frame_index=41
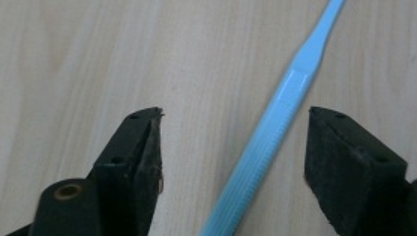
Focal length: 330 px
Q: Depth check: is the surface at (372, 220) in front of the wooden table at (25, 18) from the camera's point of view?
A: Yes.
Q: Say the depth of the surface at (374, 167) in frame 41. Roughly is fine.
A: Approx. 7 centimeters.
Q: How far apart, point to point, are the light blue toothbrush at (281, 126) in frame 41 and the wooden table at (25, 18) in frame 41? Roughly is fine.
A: Approx. 16 centimeters.
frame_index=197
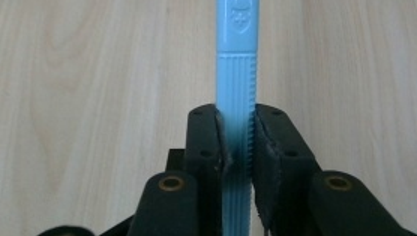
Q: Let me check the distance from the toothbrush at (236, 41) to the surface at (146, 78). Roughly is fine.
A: Approx. 11 centimeters.
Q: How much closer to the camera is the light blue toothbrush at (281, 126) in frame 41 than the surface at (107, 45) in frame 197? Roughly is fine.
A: 5 centimeters.
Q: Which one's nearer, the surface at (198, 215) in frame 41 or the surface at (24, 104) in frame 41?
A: The surface at (198, 215) in frame 41.
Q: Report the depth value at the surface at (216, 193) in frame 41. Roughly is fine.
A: Approx. 15 centimeters.
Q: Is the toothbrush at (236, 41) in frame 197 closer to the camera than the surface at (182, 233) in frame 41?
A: Yes.
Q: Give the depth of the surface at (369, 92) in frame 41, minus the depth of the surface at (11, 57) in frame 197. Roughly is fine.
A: -5 centimeters.
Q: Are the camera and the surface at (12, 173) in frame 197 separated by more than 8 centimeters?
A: Yes.
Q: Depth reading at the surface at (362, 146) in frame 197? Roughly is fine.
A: Approx. 16 centimeters.
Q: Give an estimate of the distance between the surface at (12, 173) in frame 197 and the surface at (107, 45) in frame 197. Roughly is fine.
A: Approx. 9 centimeters.
